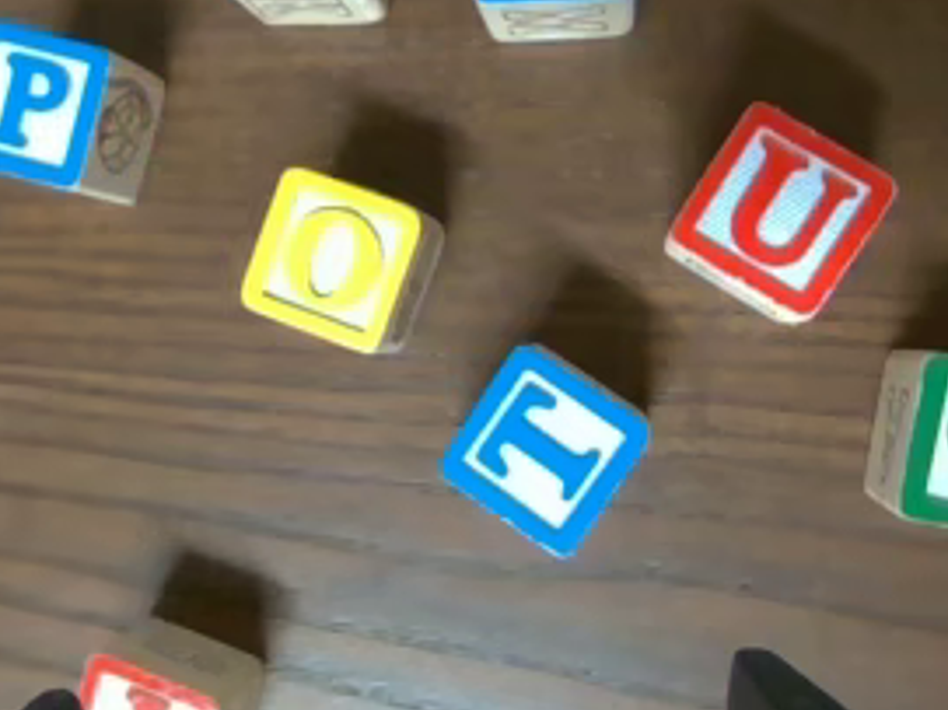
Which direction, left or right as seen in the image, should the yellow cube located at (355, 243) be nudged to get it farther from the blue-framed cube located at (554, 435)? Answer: left
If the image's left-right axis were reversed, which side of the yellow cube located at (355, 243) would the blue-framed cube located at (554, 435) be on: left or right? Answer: left
